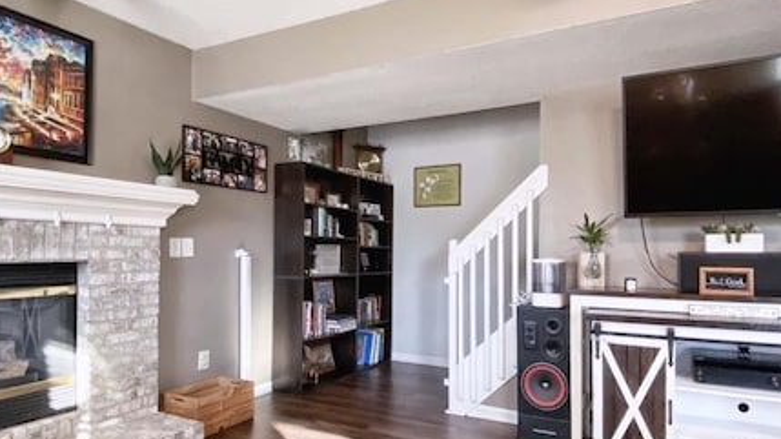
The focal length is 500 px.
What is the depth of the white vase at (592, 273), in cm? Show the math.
Opposite edges: (590, 251), (590, 290)
True span: about 23.5 cm
Span in pixels = 290 - 251 = 39 px
Depth = focal length * true span / span in pixels = 500 * 23.5 / 39 = 301.3 cm
